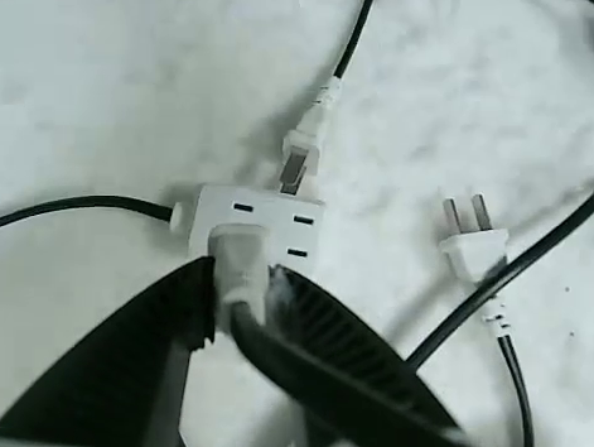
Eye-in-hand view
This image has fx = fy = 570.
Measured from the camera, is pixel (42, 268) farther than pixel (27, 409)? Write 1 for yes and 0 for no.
1
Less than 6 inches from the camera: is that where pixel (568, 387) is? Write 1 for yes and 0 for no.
0
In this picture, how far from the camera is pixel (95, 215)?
About 8.2 inches from the camera.
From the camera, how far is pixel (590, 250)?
Estimated at 9.0 inches.
